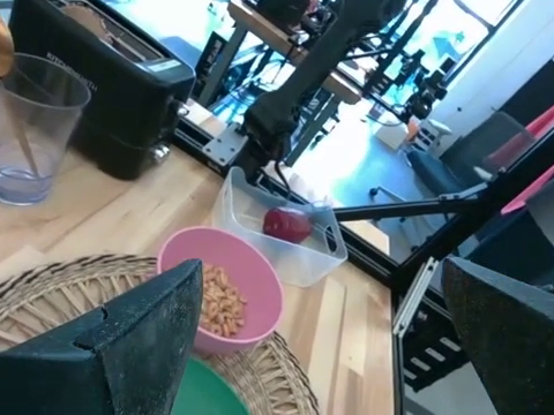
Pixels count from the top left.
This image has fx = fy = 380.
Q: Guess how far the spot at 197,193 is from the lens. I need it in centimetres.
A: Estimated at 61.8 cm.
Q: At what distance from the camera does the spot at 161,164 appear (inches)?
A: Roughly 23.5 in from the viewpoint.
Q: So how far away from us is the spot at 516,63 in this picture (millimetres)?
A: It's roughly 4312 mm from the lens.
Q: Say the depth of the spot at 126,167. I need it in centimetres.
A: Looks like 53.1 cm.
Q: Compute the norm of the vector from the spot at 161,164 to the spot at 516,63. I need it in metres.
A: About 5.062 m.
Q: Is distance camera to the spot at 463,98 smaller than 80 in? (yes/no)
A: no
